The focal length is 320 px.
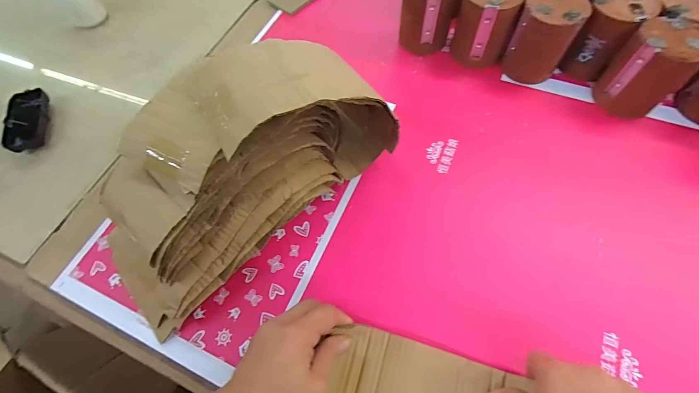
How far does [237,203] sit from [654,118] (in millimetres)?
559

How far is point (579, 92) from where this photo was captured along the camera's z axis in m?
0.48

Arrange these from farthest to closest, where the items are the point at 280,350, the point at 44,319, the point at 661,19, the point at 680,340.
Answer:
the point at 44,319
the point at 661,19
the point at 680,340
the point at 280,350

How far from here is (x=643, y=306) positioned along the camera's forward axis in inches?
13.60

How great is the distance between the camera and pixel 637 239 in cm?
37.8

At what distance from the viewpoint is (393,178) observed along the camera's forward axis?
16.96 inches

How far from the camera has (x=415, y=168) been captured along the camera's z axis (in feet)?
1.43

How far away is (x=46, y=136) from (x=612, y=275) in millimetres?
786

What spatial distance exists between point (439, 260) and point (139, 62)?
23.68 inches

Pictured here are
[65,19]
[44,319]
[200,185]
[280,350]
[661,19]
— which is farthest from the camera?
[44,319]

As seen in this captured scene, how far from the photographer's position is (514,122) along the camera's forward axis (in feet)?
1.51

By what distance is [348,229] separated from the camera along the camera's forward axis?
407mm

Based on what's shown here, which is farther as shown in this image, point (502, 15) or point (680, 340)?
point (502, 15)

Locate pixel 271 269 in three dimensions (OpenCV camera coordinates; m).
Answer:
(-0.093, 0.088, 0.386)

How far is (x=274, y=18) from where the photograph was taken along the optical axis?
0.57 m

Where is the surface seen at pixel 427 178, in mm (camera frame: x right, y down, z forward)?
(105, -25, 432)

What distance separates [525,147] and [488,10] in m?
0.19

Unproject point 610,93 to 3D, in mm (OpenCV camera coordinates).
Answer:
(356, -141, 443)

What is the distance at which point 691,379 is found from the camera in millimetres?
314

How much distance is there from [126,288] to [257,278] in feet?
0.51

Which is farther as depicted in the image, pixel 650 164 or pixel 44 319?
pixel 44 319

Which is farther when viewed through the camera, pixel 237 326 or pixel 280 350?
pixel 237 326

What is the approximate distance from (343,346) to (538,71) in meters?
0.46
